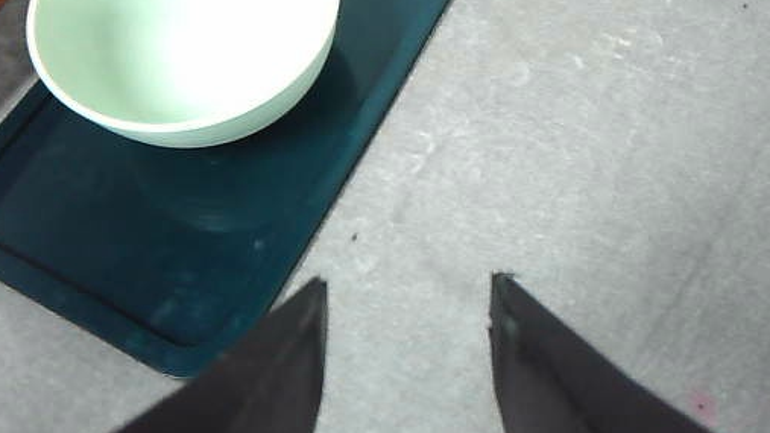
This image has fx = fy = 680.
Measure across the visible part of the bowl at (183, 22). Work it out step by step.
Real size ≈ 13.3 cm
Edge pixels: (28, 15), (336, 15)
Apparent size = 336 − 28 = 308 px
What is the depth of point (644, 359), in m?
0.286
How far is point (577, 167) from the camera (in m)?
0.325
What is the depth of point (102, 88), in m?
0.310
